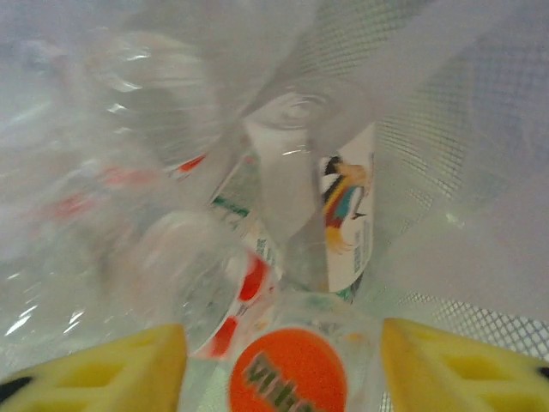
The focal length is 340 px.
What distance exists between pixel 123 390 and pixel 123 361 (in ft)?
0.036

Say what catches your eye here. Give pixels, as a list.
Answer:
- orange-labelled bottle (287, 374)

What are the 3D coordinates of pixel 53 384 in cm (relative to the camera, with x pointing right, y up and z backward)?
(-4.2, -3.4, -6.3)

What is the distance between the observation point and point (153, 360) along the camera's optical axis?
73 mm

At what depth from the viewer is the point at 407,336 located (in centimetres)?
7.8

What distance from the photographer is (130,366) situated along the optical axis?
68mm

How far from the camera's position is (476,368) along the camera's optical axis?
7.1 cm

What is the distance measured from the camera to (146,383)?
69 mm

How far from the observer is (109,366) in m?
0.071

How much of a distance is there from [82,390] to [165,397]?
0.080 ft

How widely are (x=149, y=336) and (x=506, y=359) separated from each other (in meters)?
0.079

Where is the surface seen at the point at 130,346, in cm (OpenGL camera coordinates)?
(-3.4, -3.2, -7.7)

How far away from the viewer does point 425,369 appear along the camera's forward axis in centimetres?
6.6

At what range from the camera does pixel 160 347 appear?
0.255 ft
